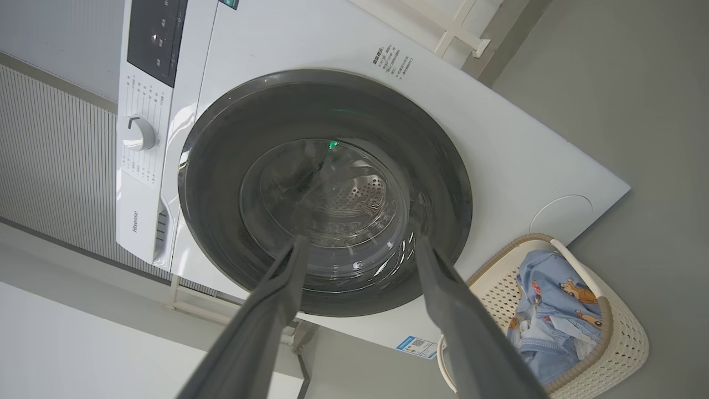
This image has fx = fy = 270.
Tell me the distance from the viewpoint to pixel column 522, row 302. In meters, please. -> 0.496 metres
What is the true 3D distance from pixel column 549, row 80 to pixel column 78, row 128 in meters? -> 1.916 metres
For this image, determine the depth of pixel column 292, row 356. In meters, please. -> 1.666 metres
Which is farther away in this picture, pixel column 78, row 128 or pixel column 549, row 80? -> pixel column 78, row 128
